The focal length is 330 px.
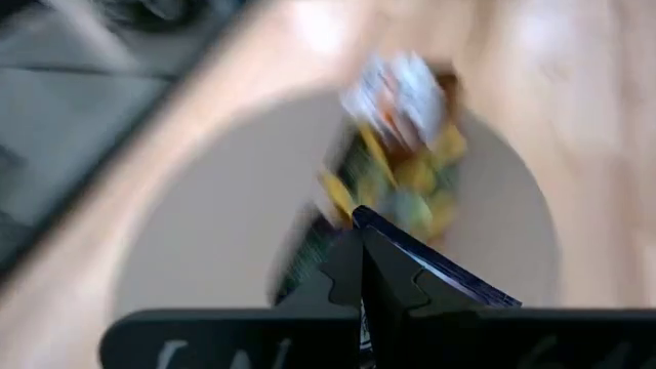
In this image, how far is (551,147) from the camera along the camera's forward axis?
11.12 inches

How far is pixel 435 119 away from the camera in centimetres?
26.7

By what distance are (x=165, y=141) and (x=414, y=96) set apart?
0.308 m

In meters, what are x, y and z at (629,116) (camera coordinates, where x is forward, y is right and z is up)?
(0.284, 0.259, 0.062)

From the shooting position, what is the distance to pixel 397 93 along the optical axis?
0.827 ft

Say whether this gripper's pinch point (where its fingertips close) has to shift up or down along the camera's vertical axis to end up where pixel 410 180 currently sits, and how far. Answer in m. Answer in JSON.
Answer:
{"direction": "up", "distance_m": 0.024}

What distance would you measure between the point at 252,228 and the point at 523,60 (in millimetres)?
332

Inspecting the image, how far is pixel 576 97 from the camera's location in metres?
0.309

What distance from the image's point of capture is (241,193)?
32.7cm

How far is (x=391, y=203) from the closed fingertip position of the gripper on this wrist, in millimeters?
156

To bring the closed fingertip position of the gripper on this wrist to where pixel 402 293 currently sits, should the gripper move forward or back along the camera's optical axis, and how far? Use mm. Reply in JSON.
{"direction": "back", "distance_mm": 45}

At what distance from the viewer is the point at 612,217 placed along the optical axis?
0.236 metres

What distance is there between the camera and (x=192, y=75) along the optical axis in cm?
49.0

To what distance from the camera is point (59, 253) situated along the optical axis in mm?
330

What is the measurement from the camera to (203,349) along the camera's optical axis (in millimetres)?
35

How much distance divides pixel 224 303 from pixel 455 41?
1.261 ft

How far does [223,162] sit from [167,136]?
107mm

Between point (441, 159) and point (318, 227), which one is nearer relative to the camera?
point (318, 227)

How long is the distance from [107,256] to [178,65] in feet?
0.992

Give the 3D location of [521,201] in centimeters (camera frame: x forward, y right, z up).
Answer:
(25.8, 14.9, -1.1)

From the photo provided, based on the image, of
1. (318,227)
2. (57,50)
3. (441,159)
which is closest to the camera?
(318,227)

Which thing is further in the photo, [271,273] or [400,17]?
[400,17]

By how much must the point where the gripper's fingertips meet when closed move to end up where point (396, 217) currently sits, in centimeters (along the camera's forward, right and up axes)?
(13.9, 3.9, -0.4)

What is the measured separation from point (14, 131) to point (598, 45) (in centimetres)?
296.9

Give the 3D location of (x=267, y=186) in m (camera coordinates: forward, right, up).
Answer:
(0.325, -0.062, 0.001)

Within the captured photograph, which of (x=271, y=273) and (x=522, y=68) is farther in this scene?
(x=522, y=68)

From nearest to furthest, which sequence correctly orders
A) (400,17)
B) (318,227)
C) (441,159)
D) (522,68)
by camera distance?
(318,227), (441,159), (522,68), (400,17)
